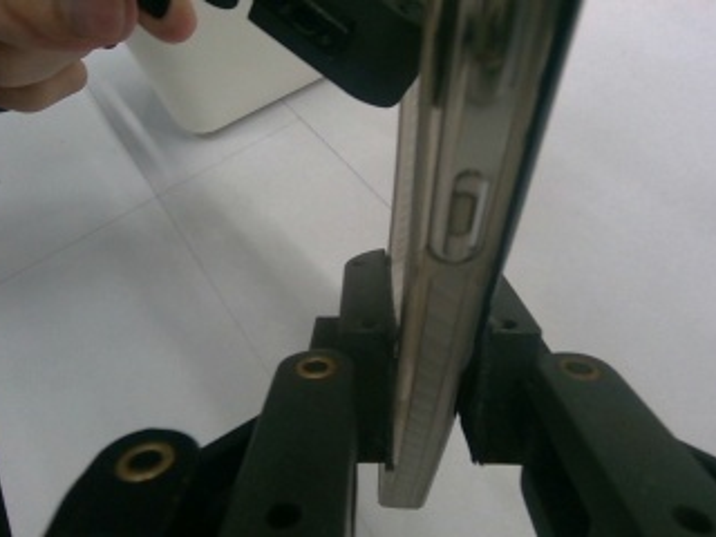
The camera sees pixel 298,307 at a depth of 22.0 cm.
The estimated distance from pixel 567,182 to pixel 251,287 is 16.3 cm.
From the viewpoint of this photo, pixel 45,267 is 25.1 cm away.
